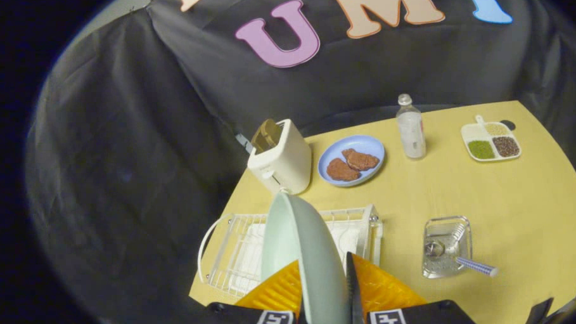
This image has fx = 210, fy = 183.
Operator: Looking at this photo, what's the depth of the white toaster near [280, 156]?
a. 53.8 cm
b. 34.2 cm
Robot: a.
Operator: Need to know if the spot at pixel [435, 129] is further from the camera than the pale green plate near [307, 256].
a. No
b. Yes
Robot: b.
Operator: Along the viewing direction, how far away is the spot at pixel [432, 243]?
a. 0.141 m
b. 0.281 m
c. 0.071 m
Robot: b.
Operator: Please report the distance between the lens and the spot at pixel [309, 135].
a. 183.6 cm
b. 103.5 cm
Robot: b.
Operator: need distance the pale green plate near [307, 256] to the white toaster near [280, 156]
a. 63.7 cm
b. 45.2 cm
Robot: b.
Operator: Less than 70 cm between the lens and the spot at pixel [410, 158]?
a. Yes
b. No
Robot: a.
